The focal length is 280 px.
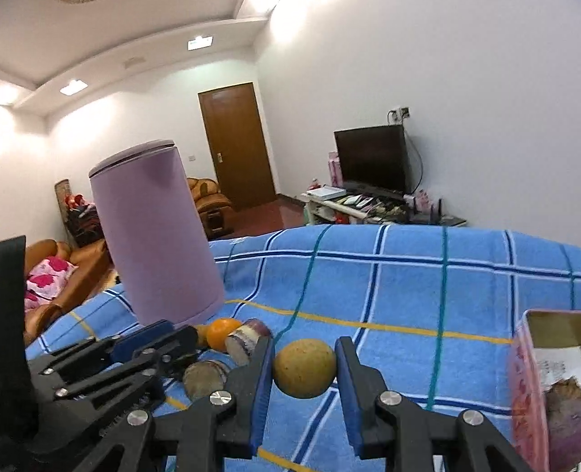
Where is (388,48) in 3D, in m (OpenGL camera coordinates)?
(0.612, 1.261, -1.440)

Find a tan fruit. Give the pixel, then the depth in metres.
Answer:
(304,369), 0.098 metres

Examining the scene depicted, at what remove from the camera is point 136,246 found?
28.4 centimetres

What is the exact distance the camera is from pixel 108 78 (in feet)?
10.175

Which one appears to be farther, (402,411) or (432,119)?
(432,119)

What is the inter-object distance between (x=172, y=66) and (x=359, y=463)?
4.882 meters

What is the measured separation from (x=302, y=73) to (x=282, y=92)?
2.289 ft

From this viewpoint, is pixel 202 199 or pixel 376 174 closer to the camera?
pixel 376 174

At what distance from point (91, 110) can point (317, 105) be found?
3506 millimetres

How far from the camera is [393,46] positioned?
1396mm

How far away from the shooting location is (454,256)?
261 mm

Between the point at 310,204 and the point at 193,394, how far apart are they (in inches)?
96.12

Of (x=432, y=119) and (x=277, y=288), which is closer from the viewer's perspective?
(x=277, y=288)

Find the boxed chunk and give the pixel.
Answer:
(570, 419)

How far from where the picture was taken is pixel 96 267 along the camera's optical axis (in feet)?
7.485

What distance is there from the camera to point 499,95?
0.891 metres

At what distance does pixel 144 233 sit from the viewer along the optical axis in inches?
11.12

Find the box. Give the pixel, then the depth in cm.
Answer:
[525, 396], 10.7 cm

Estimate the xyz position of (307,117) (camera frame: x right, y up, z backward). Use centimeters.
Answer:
(17.6, 131.4, -286.2)

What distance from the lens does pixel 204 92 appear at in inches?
151.61

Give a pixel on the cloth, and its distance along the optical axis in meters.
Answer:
(389,288), 0.278 meters
